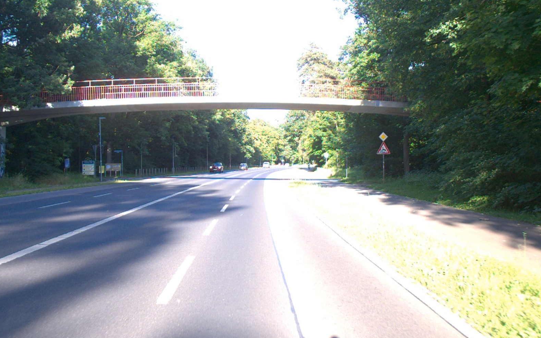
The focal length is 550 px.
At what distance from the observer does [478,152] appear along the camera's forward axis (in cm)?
1812

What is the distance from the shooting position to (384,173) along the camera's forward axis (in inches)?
1795

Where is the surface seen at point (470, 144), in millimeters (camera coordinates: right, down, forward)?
(7297, -846, 20293)

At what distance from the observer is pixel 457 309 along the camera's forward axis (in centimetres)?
612

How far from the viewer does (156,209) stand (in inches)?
723

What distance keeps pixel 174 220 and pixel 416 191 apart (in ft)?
49.8

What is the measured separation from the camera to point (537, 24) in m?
11.2

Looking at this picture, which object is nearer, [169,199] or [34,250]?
[34,250]

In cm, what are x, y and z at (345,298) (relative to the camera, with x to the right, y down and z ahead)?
(88, 144, 652)

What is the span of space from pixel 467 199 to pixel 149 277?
15537mm

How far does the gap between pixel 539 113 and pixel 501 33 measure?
663 cm

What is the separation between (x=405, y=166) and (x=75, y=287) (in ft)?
135

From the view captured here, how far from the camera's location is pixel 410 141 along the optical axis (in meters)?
45.4

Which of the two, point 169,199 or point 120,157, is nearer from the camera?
point 169,199

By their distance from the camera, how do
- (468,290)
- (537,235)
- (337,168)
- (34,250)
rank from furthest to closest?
(337,168) → (537,235) → (34,250) → (468,290)

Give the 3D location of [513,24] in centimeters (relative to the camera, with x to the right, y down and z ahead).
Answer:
(546, -310, 1250)

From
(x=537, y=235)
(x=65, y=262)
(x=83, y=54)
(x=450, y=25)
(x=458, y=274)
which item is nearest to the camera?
(x=458, y=274)

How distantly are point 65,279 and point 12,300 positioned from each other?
43.8 inches

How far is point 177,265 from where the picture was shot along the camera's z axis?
8.42 m

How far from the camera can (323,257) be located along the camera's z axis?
948 centimetres

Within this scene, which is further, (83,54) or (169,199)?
(83,54)

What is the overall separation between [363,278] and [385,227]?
5160 mm

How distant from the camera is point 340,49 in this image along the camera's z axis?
162ft
